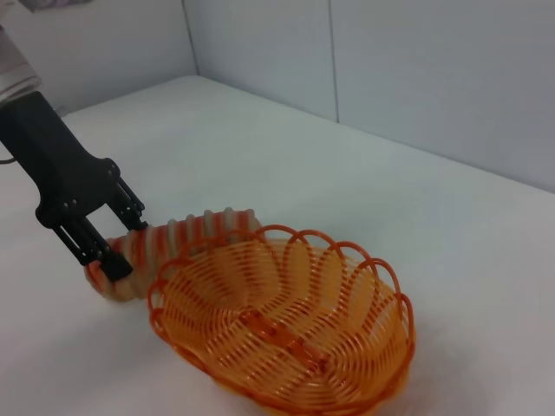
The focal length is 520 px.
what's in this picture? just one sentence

a black gripper is at a striped, ridged object next to an orange woven basket on a white surface.

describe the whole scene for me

an orange woven basket with a looped rim sits on a white surface, with a red-orange strip or piece across its bottom. behind it on the left is a ridged, tan and red striped object, and a black robot gripper reaches in from the left edge with its fingers at that object. plain pale walls or panels surround the surface at the back.

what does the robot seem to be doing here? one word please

grasping

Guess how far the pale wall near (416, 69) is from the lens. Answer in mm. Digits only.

542

